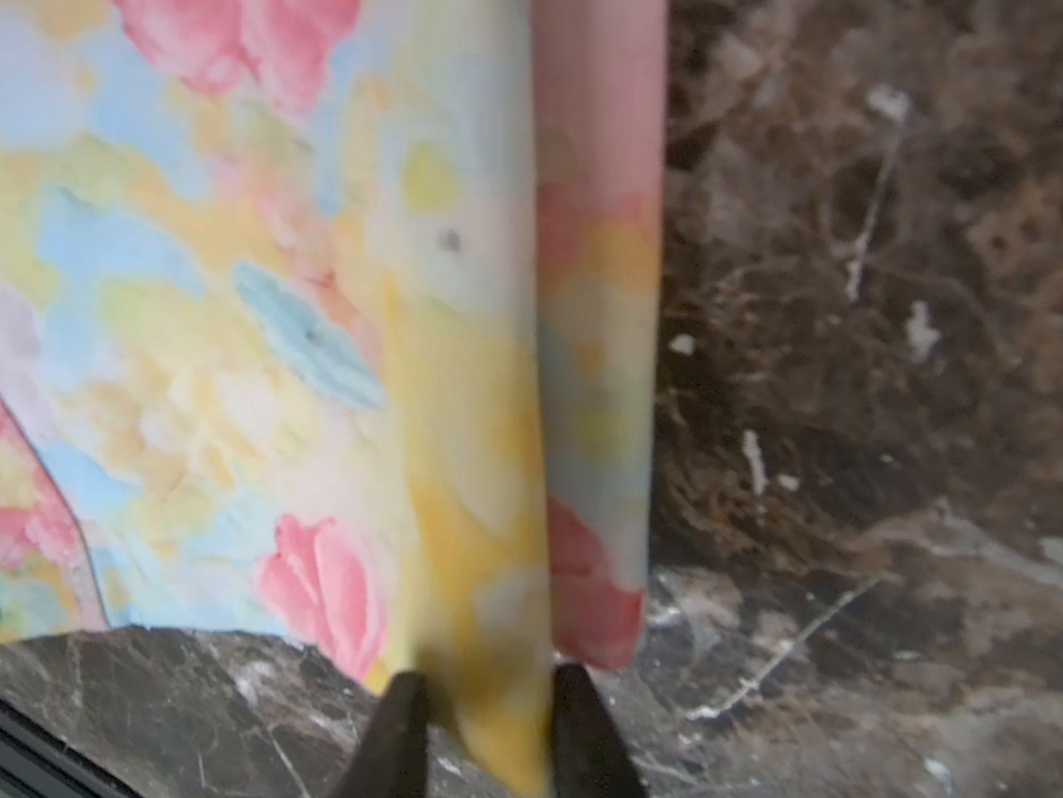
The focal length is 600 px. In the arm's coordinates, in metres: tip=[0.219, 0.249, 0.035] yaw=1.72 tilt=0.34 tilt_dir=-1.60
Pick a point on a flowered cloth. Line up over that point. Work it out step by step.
Flowered cloth: at (146, 150)
Going straight down, the gripper lands at: (485, 702)
Offset right in the picture ≈ -0.057 m
Offset up in the picture ≈ 0.074 m
Picture right, in the arm's axes = (cos(yaw), sin(yaw)) = (cos(1.72), sin(1.72)) = (-0.149, 0.989)
Picture up, in the arm's axes = (-sin(yaw), cos(yaw)) = (-0.989, -0.149)
Move = offset right * picture right + offset up * picture up = -0.057 * (-0.149, 0.989) + 0.074 * (-0.989, -0.149) = (-0.065, -0.067) m
New position = tip + move = (0.219, 0.249) + (-0.065, -0.067) = (0.154, 0.182) m
Distance to move = sqrt((-0.065)^2 + (-0.067)^2) = 0.093 m
Lined up before moving (within 0.02 m)? 0.093 >= 0.02, so no
